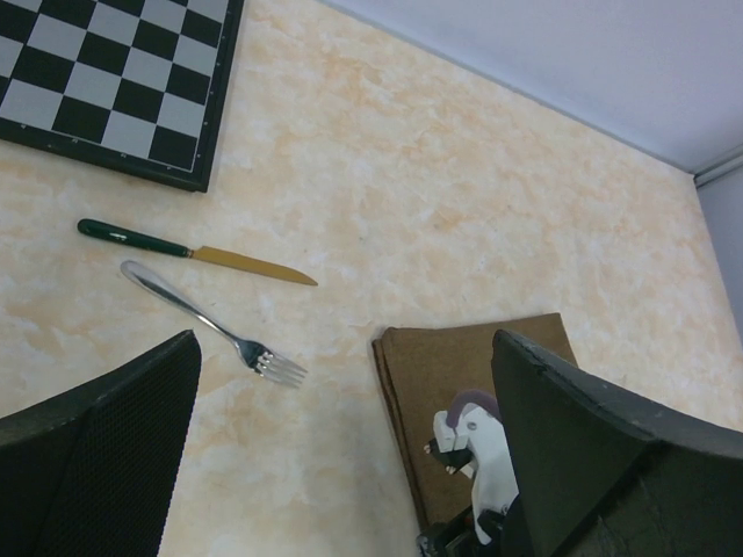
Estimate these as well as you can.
Question: Would the gripper still be short of the knife after advancing 10 inches in the direction it points? Write 1 for yes and 0 for no.
Answer: 0

Question: Would the gripper still be short of the silver fork after advancing 10 inches in the direction it points? Write 1 for yes and 0 for no.
Answer: 0

Question: Lateral offset direction of the silver fork relative to the TCP: left or right?
Answer: left

Question: Determine the left-right offset of the knife from the fingertips. [inches] Roughly is fine. Positive means right.
Answer: -5

